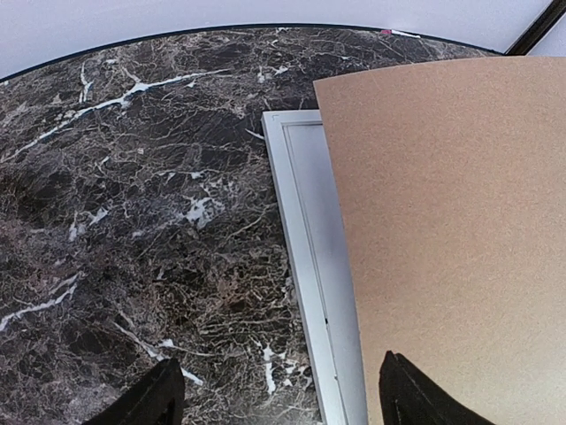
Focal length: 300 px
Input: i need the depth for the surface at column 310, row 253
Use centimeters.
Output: 25.6cm
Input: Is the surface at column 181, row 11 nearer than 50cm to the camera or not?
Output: yes
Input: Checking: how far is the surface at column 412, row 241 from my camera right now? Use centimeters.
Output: 18.8cm
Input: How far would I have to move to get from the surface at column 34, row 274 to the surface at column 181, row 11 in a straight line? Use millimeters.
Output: 348mm
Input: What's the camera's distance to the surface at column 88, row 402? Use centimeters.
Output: 18.1cm
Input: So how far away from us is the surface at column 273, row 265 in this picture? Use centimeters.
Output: 24.8cm
